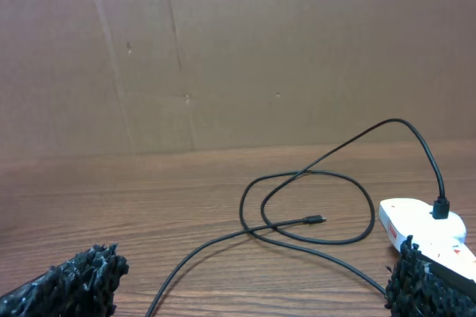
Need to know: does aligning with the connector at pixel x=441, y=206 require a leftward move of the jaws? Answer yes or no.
No

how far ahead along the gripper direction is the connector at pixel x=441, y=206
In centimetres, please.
17.0 cm

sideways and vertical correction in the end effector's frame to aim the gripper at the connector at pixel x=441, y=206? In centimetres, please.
18.5 cm to the right and 9.4 cm down

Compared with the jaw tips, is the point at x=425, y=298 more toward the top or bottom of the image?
Bottom

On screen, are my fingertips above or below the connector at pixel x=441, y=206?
Below

